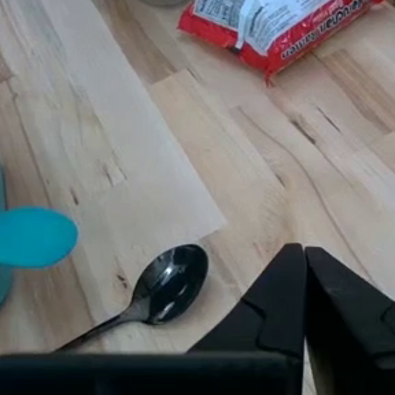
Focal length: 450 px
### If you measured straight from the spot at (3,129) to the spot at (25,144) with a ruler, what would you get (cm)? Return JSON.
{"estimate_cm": 3.0}

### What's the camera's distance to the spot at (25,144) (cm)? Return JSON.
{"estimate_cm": 36.3}

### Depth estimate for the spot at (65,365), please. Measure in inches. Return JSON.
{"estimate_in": 1.4}

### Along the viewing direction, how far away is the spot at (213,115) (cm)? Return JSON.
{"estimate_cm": 33.6}

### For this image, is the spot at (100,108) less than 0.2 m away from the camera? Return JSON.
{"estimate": false}

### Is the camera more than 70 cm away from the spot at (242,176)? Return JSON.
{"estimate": false}

